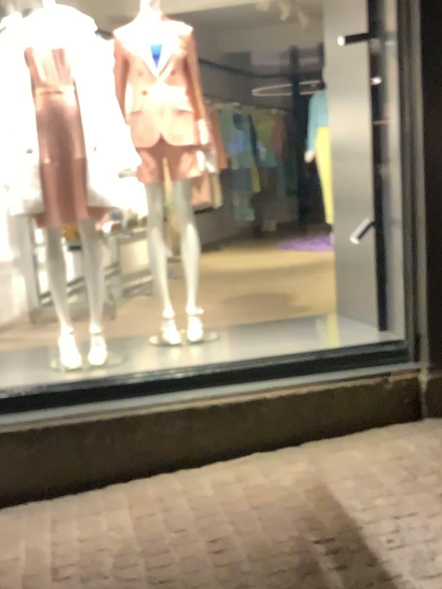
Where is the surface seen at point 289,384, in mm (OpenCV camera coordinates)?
(305, 401, 3955)

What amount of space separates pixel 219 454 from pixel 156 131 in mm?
1637

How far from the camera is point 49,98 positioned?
398 centimetres

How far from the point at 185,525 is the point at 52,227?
5.02 ft

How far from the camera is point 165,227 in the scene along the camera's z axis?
451 cm

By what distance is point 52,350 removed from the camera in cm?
411

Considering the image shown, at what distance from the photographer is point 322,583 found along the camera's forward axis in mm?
2708

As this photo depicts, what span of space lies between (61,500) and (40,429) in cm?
31

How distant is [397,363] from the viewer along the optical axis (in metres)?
4.10

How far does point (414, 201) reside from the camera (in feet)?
13.2

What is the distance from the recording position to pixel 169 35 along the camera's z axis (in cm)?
451

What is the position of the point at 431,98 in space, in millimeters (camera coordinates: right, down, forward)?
(922, -863, 3948)

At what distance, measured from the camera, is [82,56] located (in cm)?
410

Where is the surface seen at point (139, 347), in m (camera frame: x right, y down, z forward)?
(-0.39, 0.26, 4.33)

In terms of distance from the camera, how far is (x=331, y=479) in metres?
3.49
